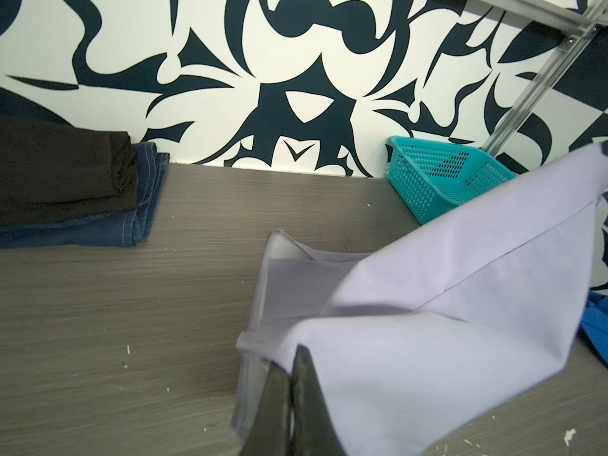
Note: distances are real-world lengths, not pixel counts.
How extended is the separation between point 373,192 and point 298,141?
23.6 centimetres

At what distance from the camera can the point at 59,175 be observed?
0.303m

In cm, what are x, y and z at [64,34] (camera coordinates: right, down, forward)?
(-38.9, -29.4, 37.7)

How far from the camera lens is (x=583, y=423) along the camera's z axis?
16.26 inches

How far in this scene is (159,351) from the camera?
303mm

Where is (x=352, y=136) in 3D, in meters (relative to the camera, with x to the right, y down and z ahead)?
(0.125, -0.225, 0.672)

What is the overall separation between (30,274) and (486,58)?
0.965 m

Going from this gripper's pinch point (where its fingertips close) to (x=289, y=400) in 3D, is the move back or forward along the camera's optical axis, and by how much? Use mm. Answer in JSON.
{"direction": "back", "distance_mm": 25}

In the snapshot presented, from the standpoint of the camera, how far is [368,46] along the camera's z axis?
534mm

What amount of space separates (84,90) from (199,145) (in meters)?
0.218

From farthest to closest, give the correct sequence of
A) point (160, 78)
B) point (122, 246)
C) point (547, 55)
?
point (547, 55) > point (160, 78) > point (122, 246)

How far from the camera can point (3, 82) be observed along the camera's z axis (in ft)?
1.275

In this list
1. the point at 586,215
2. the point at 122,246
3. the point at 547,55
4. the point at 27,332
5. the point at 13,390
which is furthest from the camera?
the point at 547,55

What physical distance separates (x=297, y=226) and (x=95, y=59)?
45.5 cm

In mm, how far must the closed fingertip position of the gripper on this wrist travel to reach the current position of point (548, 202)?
179

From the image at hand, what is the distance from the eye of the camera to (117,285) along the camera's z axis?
0.338 meters

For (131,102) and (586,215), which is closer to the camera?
(586,215)

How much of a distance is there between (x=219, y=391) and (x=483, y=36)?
32.46 inches

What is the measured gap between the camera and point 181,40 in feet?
1.422

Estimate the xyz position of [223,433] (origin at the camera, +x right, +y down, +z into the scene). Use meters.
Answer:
(-0.087, 0.205, 0.273)

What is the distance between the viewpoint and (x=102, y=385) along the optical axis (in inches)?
10.45

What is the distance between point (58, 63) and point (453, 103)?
0.866 m

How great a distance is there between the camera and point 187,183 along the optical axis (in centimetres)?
51.1

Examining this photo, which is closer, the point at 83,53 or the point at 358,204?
the point at 83,53

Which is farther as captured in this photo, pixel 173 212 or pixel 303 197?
pixel 303 197

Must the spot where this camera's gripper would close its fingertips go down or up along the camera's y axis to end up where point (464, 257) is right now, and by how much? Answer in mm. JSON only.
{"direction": "up", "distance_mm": 31}

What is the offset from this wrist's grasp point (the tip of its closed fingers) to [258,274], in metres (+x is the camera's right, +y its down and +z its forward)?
(-0.069, 0.023, 0.320)
